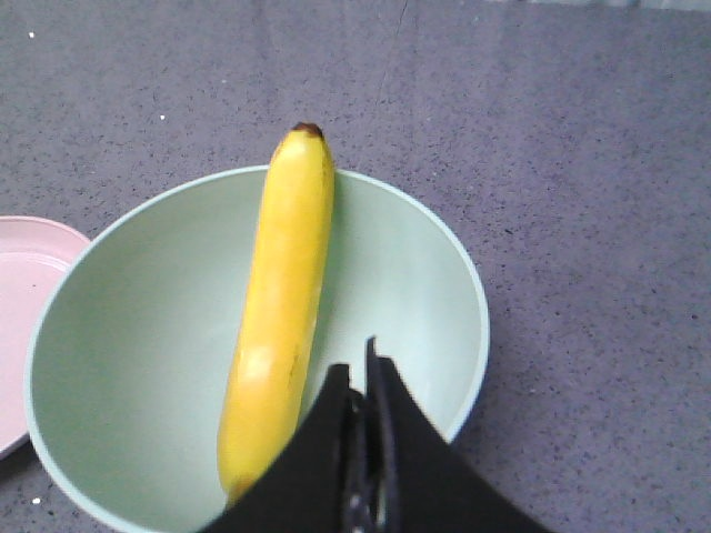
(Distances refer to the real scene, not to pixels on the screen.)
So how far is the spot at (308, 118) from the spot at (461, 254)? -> 29.0 centimetres
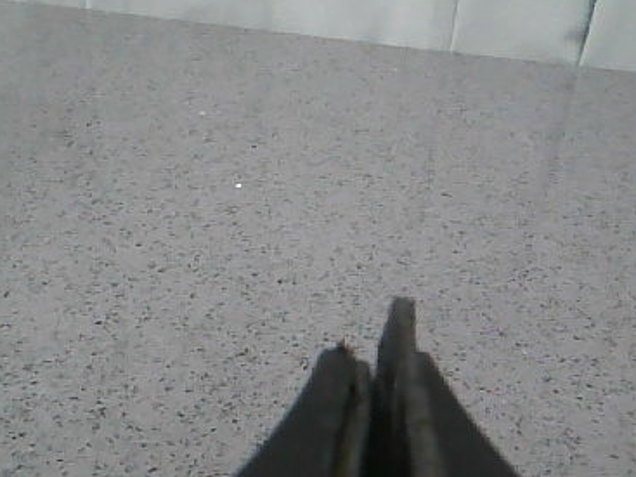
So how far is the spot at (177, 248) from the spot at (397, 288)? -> 11.7 centimetres
